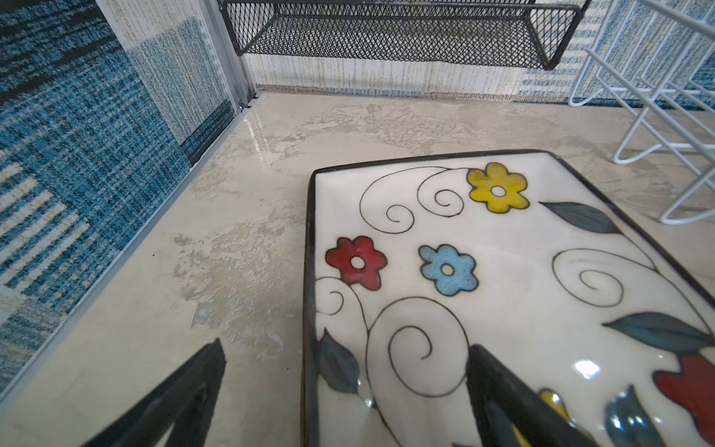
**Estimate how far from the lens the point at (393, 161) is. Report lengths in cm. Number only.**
21.9

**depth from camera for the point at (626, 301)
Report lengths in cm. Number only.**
13.9

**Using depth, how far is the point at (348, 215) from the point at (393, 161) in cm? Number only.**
6.9

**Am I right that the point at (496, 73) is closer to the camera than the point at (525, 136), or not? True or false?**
false

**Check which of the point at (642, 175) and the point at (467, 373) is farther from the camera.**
point at (642, 175)

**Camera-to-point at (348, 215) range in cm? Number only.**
18.4

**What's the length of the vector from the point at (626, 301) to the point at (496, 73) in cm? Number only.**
32.9

